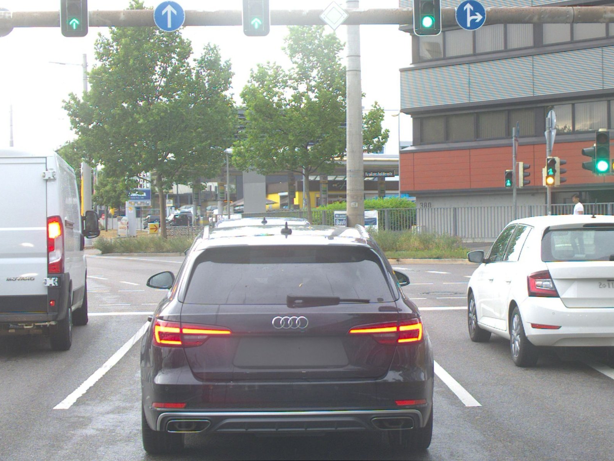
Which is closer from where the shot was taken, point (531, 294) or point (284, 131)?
point (531, 294)

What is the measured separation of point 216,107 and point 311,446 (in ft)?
164

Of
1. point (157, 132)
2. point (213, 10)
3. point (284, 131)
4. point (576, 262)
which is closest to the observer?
point (576, 262)

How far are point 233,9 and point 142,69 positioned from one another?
3202 cm

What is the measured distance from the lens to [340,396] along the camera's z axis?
7.29 m

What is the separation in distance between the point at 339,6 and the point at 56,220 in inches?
485

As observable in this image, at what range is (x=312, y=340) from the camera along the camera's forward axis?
23.9 feet

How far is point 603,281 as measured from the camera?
12.1 m

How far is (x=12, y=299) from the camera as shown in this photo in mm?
13772

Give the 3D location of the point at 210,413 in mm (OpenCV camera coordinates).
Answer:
(-537, 1006, 7293)

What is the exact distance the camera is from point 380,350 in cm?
731

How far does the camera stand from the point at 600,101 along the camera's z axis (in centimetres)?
5728

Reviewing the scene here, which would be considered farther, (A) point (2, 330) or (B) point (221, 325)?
(A) point (2, 330)

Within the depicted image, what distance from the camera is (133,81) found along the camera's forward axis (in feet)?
183

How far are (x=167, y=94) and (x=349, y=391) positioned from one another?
52.2 metres

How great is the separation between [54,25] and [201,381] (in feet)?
61.7

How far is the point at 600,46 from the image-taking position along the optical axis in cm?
5652

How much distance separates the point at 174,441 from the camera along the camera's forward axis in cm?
728

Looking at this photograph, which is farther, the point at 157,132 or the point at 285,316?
the point at 157,132

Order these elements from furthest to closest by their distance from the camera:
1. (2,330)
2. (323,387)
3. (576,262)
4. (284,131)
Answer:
(284,131) > (2,330) > (576,262) > (323,387)

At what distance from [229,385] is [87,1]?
1862 cm

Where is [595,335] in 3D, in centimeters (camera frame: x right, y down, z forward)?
(264, 95, 1203)

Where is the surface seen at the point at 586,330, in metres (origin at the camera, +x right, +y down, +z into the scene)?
(2.56, 0.91, 12.04)
